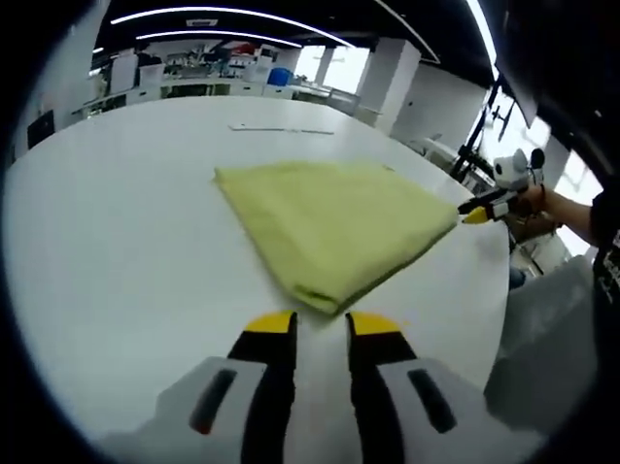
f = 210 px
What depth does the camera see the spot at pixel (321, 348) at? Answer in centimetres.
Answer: 12.1
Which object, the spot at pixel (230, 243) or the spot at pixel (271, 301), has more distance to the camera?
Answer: spot at pixel (230, 243)
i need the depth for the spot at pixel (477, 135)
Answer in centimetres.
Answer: 63.5
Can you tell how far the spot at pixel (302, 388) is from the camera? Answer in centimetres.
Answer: 9.7
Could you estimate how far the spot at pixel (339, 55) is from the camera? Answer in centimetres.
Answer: 454.3
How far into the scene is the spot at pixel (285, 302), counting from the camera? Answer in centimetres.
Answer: 14.2
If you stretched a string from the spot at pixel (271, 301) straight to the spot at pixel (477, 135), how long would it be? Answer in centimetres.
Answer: 107.4
